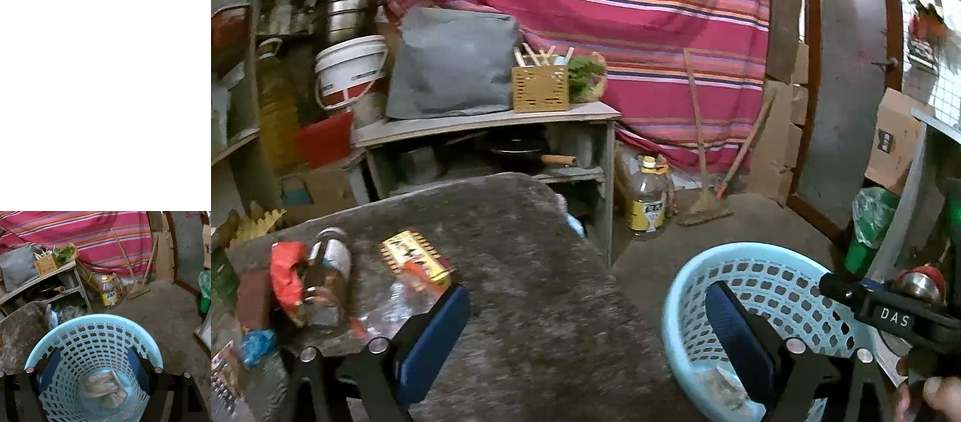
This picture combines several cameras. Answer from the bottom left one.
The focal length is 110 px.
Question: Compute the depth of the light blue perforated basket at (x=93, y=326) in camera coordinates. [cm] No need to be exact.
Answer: about 26 centimeters

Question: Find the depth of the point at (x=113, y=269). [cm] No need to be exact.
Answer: about 116 centimeters

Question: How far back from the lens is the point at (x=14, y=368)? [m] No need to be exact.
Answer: about 0.17 meters

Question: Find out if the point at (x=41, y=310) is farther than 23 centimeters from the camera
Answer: yes

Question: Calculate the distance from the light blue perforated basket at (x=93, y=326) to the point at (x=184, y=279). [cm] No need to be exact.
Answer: about 139 centimeters

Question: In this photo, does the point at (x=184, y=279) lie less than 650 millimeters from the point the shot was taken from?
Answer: no

